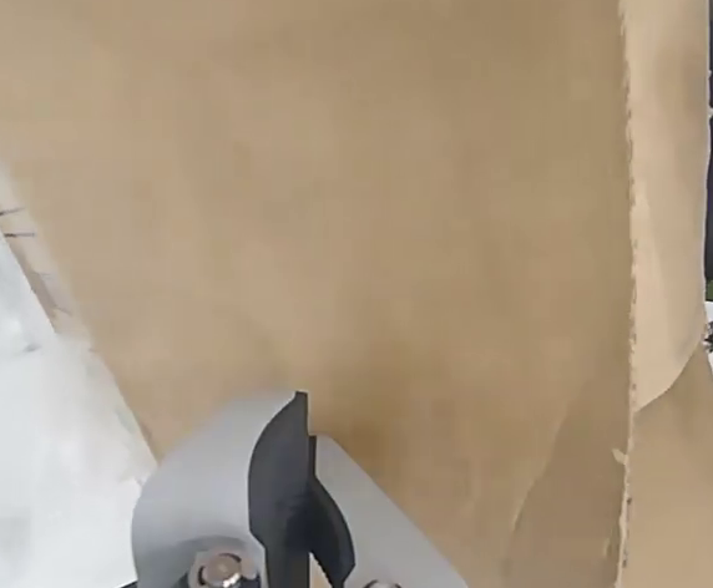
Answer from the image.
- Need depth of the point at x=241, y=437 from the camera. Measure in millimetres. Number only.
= 105
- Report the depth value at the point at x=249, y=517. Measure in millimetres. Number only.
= 91
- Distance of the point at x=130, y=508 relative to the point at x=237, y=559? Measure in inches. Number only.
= 10.5
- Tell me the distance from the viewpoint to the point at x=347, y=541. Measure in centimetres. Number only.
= 9.7
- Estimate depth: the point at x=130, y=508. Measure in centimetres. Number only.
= 31.0
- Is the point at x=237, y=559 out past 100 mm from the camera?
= no
